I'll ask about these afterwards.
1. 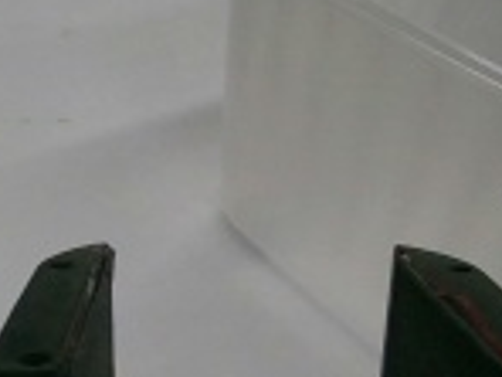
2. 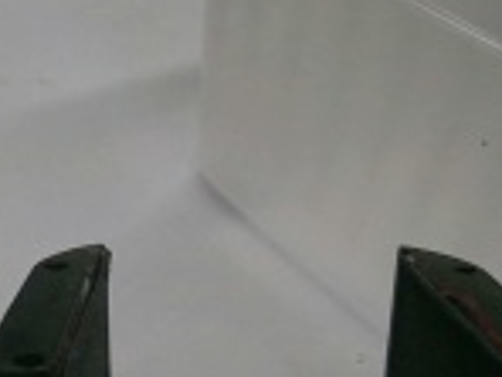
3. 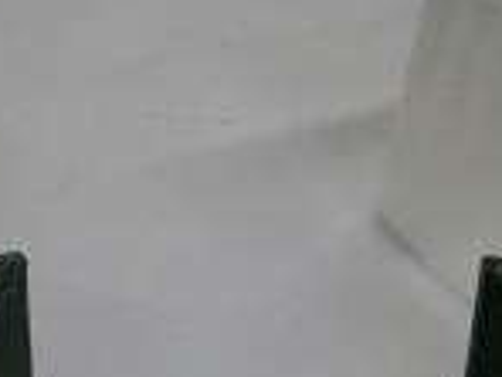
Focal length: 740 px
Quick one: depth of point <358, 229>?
About 263 millimetres
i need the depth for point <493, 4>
About 200 millimetres
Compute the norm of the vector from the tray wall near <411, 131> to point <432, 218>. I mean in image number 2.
About 21 millimetres
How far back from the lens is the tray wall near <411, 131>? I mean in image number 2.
About 167 millimetres
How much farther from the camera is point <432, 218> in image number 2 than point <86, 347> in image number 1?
90 millimetres
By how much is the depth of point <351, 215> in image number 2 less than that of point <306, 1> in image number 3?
225 millimetres
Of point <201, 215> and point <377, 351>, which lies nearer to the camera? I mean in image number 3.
Point <377, 351>
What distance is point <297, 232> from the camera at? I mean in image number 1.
About 210 millimetres
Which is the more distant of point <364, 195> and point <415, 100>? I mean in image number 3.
Point <364, 195>
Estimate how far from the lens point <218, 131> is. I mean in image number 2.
About 221 millimetres
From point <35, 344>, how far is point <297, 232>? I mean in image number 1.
About 140 millimetres
